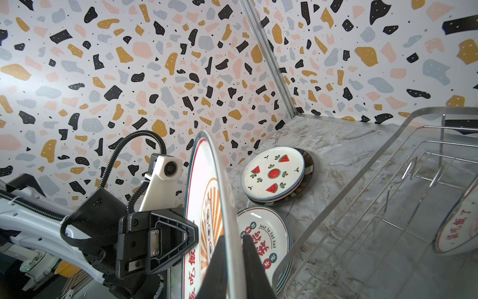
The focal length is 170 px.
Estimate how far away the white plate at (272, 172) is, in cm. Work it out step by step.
Physical span ≈ 20.2 cm
Edges: (241, 185), (304, 162)
Span in the image = sqrt((304 - 241)^2 + (185 - 162)^2) = 67 px
Distance = focal length * physical span / span in the image = 170 * 20.2 / 67 = 51.3 cm
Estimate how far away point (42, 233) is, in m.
0.29
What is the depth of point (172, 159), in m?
0.24
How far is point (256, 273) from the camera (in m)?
0.07
